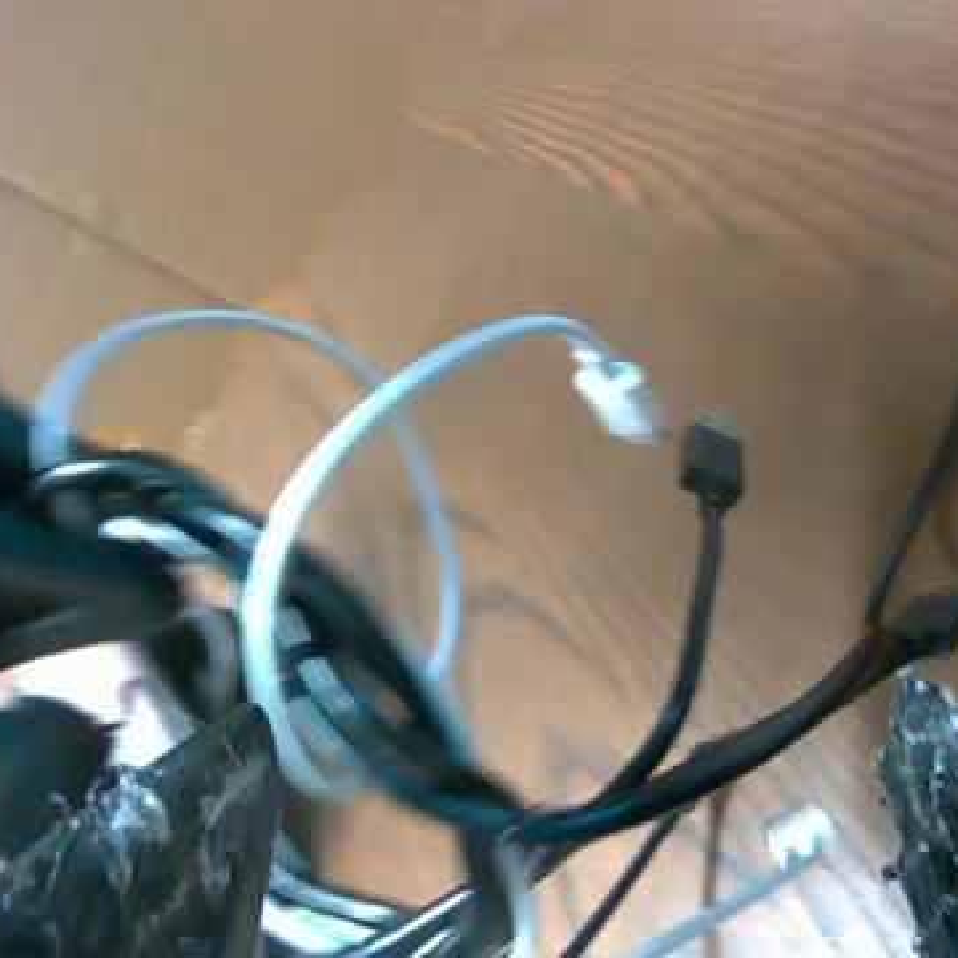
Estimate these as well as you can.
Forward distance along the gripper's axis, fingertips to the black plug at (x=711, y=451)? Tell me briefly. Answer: 11.1 centimetres ahead.
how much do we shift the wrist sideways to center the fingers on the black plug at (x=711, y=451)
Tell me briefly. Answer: Something like 3.4 centimetres right.
